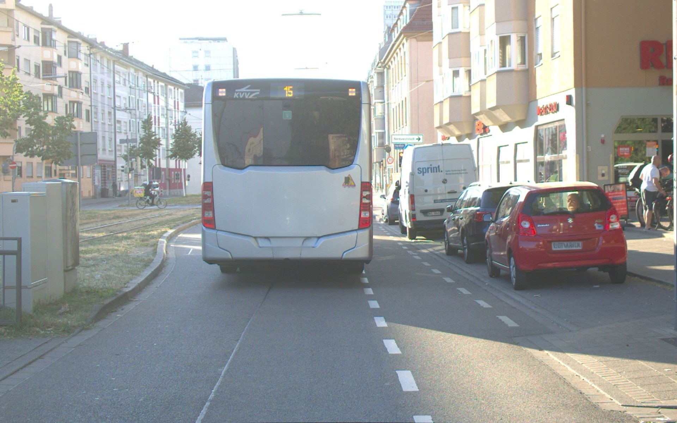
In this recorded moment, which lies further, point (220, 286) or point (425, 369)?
point (220, 286)

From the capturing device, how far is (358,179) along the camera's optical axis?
17215 millimetres

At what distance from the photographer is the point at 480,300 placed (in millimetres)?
15858

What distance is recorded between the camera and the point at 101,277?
17.5 meters

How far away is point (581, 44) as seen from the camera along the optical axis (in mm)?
34606

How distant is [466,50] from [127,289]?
129ft

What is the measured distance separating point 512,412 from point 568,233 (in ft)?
28.9

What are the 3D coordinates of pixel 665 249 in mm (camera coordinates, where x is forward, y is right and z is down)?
(22601, 6166, 774)

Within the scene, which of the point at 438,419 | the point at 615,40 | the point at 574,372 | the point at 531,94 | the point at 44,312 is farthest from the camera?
the point at 531,94

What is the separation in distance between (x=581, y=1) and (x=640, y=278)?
60.0 ft

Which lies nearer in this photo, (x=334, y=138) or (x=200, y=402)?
(x=200, y=402)

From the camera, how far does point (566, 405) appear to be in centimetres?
839

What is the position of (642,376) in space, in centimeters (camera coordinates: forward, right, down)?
(943, 239, 132)

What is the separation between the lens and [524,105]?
134ft

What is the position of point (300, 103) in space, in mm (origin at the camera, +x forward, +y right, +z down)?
(17274, -513, -1469)

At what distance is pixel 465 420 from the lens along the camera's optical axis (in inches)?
312

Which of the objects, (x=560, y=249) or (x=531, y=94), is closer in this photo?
(x=560, y=249)

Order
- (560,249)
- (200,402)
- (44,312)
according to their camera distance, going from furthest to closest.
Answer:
1. (560,249)
2. (44,312)
3. (200,402)

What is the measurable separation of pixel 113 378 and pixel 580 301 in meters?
7.34

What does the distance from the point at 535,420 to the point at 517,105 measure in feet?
112

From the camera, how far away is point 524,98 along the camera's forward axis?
40.9 metres

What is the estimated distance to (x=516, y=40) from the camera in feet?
138

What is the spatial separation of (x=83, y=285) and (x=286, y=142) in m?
3.73
